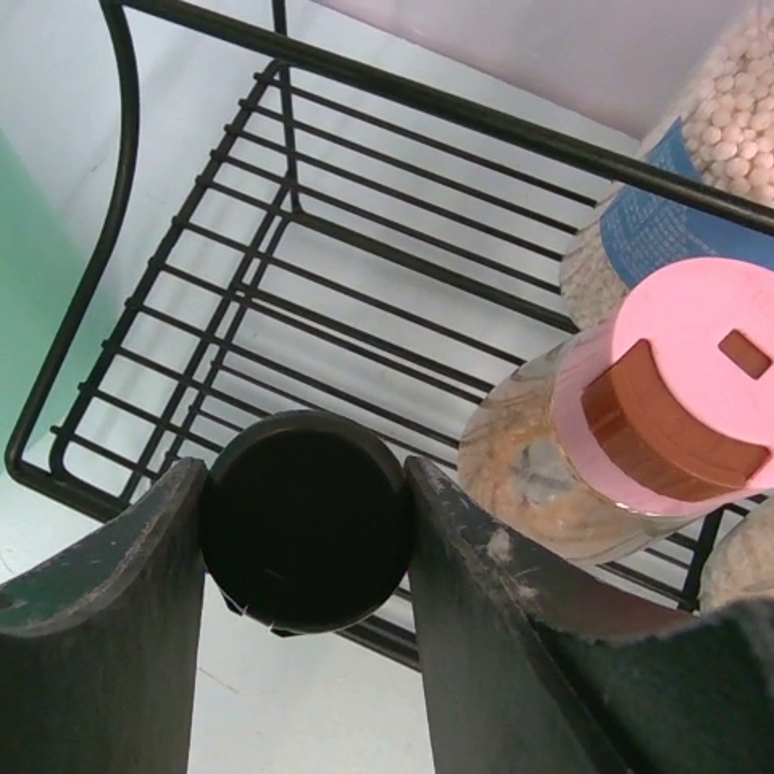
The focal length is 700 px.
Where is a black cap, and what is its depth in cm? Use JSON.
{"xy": [307, 508], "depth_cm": 12.7}
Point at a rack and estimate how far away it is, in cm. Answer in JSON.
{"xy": [307, 307], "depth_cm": 39.4}
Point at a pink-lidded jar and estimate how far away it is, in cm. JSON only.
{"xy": [682, 411], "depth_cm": 12.7}
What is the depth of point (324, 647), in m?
0.35
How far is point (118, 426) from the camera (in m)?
0.39
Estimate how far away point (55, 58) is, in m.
0.45
